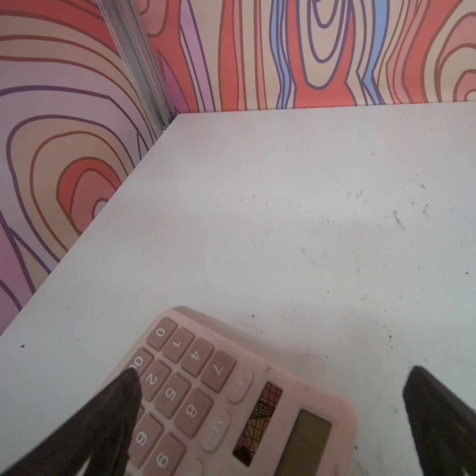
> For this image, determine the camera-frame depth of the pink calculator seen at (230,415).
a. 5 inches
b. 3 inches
a
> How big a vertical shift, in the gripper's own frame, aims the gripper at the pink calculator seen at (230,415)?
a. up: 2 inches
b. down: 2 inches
b
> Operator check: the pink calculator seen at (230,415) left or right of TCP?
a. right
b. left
b
